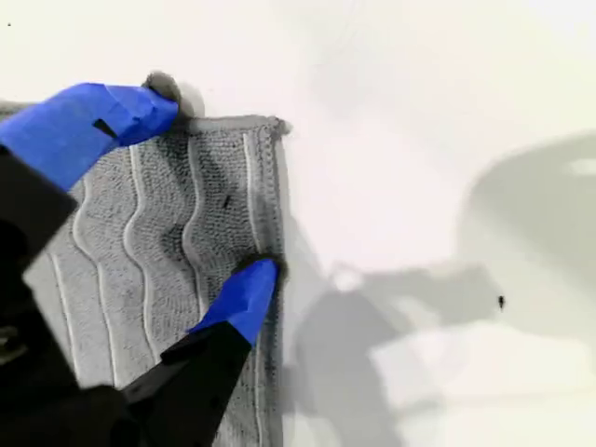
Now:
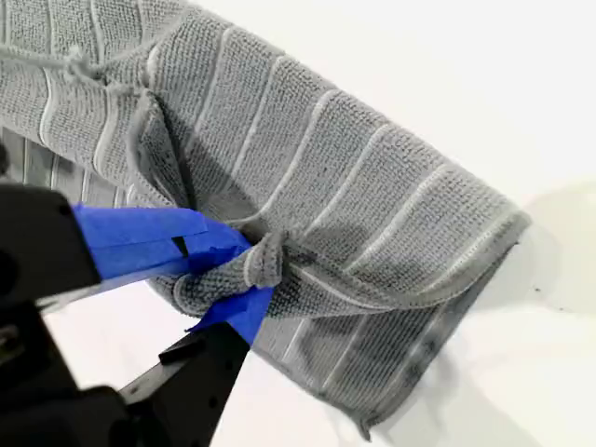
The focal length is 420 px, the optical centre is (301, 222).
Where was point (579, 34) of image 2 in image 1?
[528, 358]
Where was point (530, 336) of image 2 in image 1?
out of view
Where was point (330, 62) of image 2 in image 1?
hidden
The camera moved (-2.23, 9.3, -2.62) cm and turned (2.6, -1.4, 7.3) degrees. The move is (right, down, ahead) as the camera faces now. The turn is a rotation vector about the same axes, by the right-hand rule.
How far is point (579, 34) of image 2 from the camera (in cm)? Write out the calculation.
Match in image 1: (528, 358)
Lens distortion: small
With the camera's turn undone = (528, 358) rotated by (-2.6, 1.4, -7.3) degrees = (562, 350)
Parallax in y = 350 − 34 = 316 px
Pixels from centre = 350 − 222 = 128 px
Depth = (focal length × move down − pixels from centre × move ahead) / parallax = (420 × 9.3 − 128 × (-2.62)) / 316 = (3906 − (-335.36)) / 316 = 4241.36 / 316 = 13.4 cm
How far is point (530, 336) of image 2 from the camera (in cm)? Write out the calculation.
Match in image 1: out of view, so can't triangulate
Depth by eye ≈ 17.0 cm
